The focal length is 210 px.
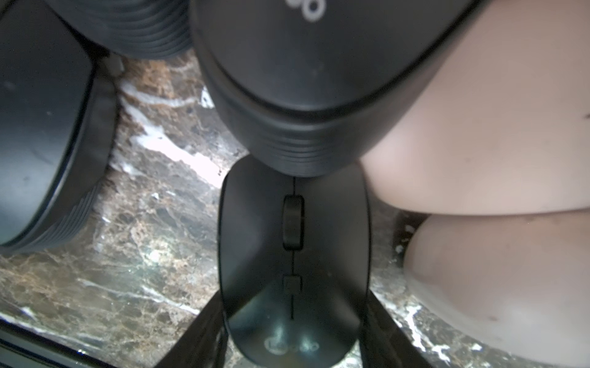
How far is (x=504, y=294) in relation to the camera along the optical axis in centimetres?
6.5

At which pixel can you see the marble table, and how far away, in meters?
(144, 254), 0.107 meters

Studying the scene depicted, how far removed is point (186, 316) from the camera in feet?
0.398

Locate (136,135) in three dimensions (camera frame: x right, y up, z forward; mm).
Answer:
(-65, 18, 86)

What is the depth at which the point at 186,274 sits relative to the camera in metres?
0.110

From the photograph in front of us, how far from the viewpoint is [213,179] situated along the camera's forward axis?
0.296ft

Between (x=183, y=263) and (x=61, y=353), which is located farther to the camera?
(x=61, y=353)

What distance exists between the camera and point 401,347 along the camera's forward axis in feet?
0.210

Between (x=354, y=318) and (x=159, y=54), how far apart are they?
4.05 inches

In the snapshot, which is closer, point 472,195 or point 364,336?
point 472,195

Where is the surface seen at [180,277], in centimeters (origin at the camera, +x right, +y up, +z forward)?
(-6.1, -4.8, 11.1)

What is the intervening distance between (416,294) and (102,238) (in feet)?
0.502

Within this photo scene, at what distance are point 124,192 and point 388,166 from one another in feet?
0.371

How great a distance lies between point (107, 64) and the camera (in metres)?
0.076

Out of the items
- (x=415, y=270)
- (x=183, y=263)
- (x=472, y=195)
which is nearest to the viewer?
(x=472, y=195)

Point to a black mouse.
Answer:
[255, 243]

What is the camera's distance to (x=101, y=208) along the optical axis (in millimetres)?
99

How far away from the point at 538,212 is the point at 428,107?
4.8 cm

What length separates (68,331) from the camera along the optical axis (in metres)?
0.134
